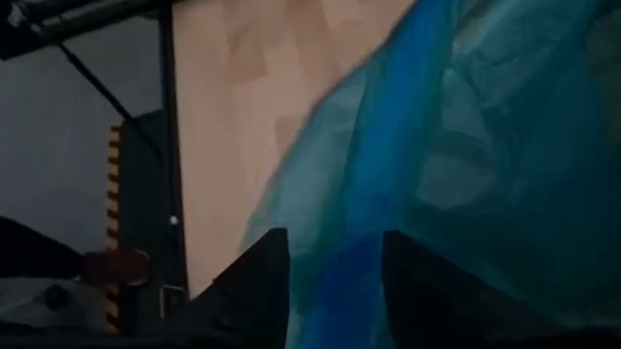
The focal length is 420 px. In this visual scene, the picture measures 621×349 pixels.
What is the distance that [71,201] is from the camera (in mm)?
1318

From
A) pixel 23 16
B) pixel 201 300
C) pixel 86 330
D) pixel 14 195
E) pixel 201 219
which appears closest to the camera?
pixel 201 300

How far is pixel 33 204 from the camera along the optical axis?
1343 mm

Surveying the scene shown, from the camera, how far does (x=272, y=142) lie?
47.3 centimetres

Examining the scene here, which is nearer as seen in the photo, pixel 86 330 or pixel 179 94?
pixel 179 94

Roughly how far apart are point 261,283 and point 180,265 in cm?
39.2

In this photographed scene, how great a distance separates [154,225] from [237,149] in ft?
2.668

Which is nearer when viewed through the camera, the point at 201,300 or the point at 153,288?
the point at 201,300

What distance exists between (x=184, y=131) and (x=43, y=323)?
959mm

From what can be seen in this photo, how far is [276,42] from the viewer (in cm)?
52.3

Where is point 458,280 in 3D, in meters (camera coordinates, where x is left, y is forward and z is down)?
(-0.026, 0.076, 0.019)

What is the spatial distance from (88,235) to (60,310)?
231 millimetres

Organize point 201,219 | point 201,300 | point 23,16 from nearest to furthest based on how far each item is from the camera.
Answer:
point 201,300, point 201,219, point 23,16

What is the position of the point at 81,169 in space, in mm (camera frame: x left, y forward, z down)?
(764, 1361, -17)

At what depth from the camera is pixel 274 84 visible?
19.72 inches

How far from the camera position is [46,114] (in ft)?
4.867

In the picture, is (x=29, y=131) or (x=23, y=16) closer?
(x=23, y=16)

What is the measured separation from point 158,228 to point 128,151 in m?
0.302

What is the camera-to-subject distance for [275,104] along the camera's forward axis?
491mm

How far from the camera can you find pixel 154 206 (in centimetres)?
120.8

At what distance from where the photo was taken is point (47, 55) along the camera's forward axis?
1.600 metres

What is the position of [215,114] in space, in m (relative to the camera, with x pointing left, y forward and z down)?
(0.114, 0.502, -0.072)

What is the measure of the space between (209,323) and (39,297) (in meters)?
1.325
